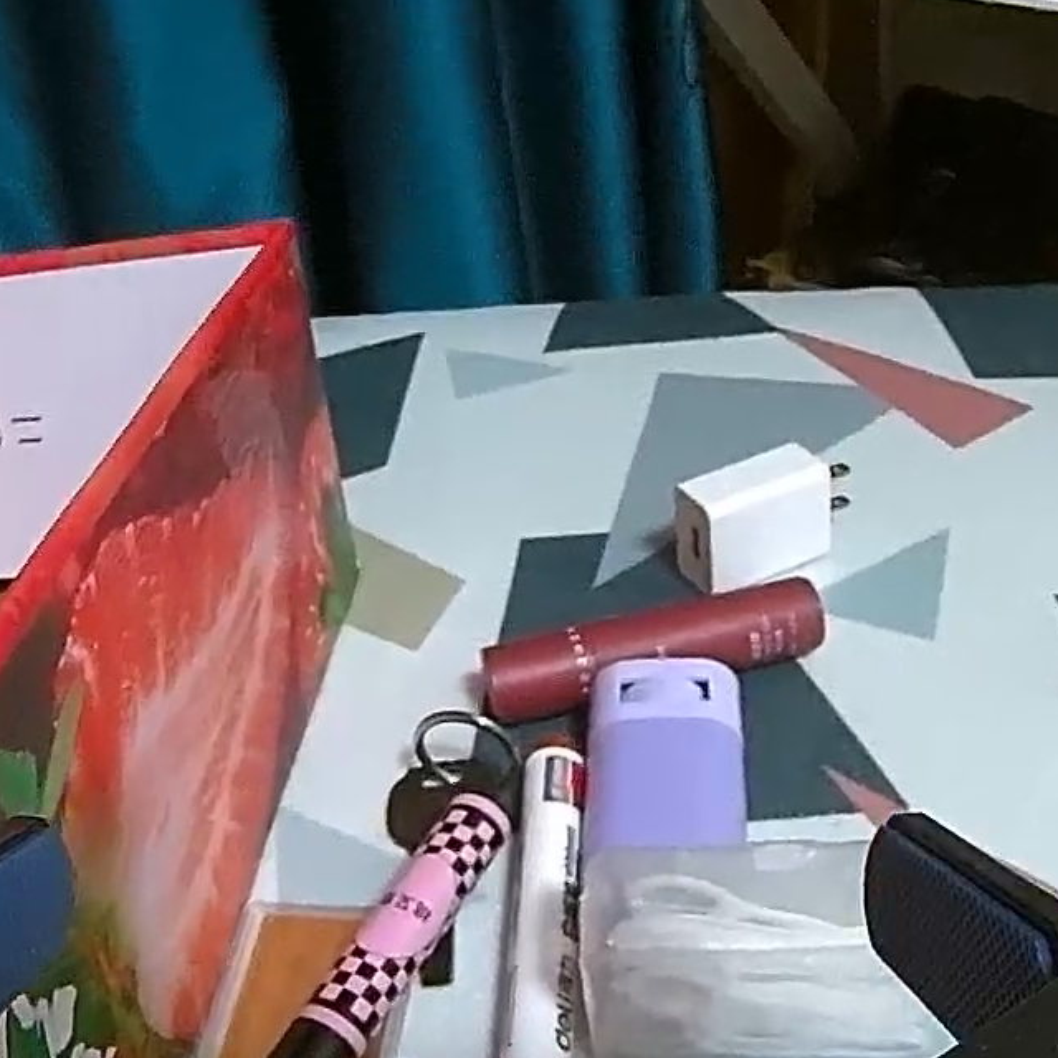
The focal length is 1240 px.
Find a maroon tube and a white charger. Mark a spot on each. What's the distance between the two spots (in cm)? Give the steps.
Maroon tube: pixel (652, 635), depth ≈ 37.0 cm
White charger: pixel (757, 519), depth ≈ 40.6 cm
Gap in the image plane ≈ 5.4 cm
Depth gap = 40.6 − 37.0 = 3.6 cm
Distance = √(gap in the image plane² + depth gap²) = √(5.4² + 3.6²) = 6.5 cm
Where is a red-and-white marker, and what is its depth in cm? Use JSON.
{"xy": [543, 951], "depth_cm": 28.3}
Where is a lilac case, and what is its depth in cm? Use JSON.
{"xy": [663, 751], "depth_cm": 32.6}
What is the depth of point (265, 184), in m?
0.668
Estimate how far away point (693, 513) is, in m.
0.408
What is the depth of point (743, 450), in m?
0.503
